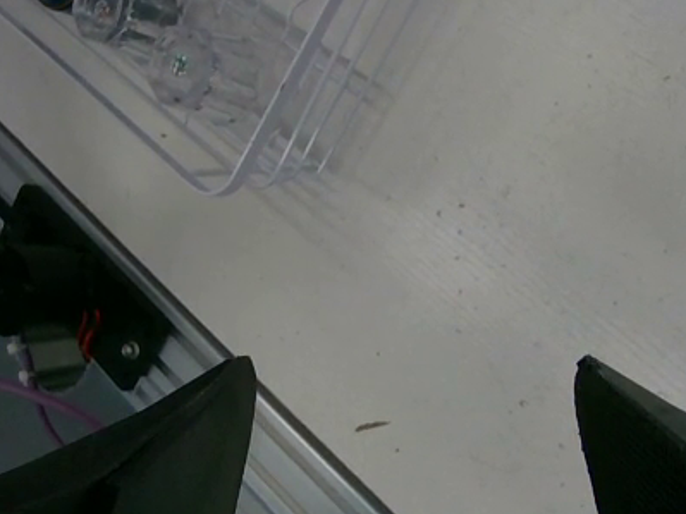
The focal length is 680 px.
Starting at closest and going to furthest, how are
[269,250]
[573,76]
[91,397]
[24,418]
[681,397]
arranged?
1. [681,397]
2. [573,76]
3. [269,250]
4. [91,397]
5. [24,418]

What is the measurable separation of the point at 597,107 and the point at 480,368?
0.17 m

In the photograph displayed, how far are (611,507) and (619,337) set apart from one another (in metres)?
0.26

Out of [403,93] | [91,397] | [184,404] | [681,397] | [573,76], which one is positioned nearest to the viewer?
[184,404]

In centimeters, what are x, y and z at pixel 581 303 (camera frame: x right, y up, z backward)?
(13.4, -2.6, -36.8)

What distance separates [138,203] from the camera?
553 millimetres

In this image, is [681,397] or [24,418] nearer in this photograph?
[681,397]

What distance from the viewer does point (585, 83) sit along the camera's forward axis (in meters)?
0.36

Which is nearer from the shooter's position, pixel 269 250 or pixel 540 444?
pixel 540 444

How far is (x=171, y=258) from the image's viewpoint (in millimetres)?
535

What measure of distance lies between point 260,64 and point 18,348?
328 millimetres

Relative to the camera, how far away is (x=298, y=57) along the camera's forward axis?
328 mm

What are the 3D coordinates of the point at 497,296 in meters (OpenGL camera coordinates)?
(0.092, -0.023, -0.395)

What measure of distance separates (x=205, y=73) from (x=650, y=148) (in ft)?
0.82

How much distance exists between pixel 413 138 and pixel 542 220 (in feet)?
0.32

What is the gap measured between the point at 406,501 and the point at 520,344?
129 mm

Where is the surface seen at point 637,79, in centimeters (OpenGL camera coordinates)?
(15.8, 9.6, -35.0)

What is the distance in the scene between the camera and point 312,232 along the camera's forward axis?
0.46 metres

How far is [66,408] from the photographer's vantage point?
1.908 feet

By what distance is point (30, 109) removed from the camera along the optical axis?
0.62m

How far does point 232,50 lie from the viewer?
41.1cm

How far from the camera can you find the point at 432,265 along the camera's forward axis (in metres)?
0.42

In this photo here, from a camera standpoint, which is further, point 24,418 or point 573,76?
point 24,418
